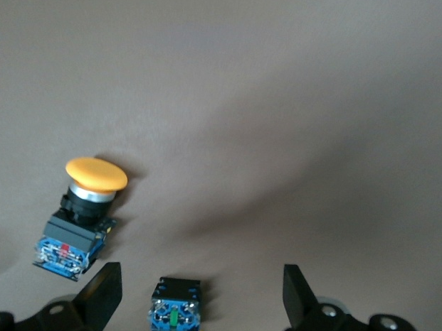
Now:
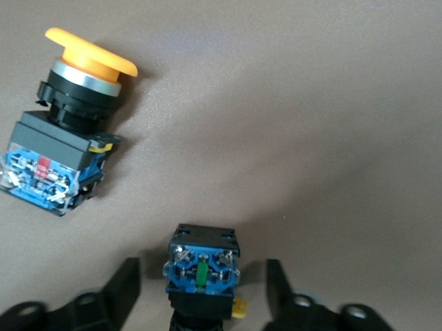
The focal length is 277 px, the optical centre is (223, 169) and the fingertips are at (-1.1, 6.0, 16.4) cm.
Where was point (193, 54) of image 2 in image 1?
[170, 158]
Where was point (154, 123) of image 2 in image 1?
[141, 207]
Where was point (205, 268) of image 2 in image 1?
[176, 314]
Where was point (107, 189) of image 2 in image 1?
[108, 253]
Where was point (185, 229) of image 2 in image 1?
[164, 283]
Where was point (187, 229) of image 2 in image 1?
[165, 283]
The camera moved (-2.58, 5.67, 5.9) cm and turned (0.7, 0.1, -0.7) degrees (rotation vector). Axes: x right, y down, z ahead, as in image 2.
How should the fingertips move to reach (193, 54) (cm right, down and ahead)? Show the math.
In image 1: (170, 158)
Lens distortion: small
Without the rotation = (170, 158) rotated by (-0.7, -0.1, 0.7) degrees = (170, 161)
Shift in y = 161 - 54 = 107 px
Pixels from centre = 161 - 169 = -8 px
Depth = (focal length * move down - pixels from centre * move ahead) / shift = (277 * 5.67 - (-8) * 5.9) / 107 = (1570.59 - (-47.2)) / 107 = 1617.79 / 107 = 15.1 cm
Right of the camera = (x - centre x) * depth / focal length = (193 - 223) * 15.1 / 277 = -1.6 cm
Down from the camera = (y - centre y) * depth / focal length = (54 - 169) * 15.1 / 277 = -6.3 cm
Offset = (right, down, depth) - fingertips = (-1.6, -6.3, 15.1) - (-1.1, 6.0, 16.4) = (-0.5, -12.3, -1.3) cm
Between the fingers? no
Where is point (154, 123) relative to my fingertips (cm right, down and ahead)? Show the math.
In image 1: (141, 207)
Lens distortion: small
Without the rotation = (141, 207) rotated by (-0.7, -0.1, 0.7) degrees = (140, 209)
Shift in y = 209 - 123 = 86 px
Pixels from centre = 209 - 169 = 40 px
Depth = (focal length * move down - pixels from centre * move ahead) / shift = (277 * 5.67 - 40 * 5.9) / 86 = (1570.59 - 236) / 86 = 1334.59 / 86 = 15.5 cm
Right of the camera = (x - centre x) * depth / focal length = (154 - 223) * 15.5 / 277 = -3.9 cm
Down from the camera = (y - centre y) * depth / focal length = (123 - 169) * 15.5 / 277 = -2.6 cm
Offset = (right, down, depth) - fingertips = (-3.9, -2.6, 15.5) - (-1.1, 6.0, 16.4) = (-2.8, -8.6, -0.9) cm
Between the fingers? no
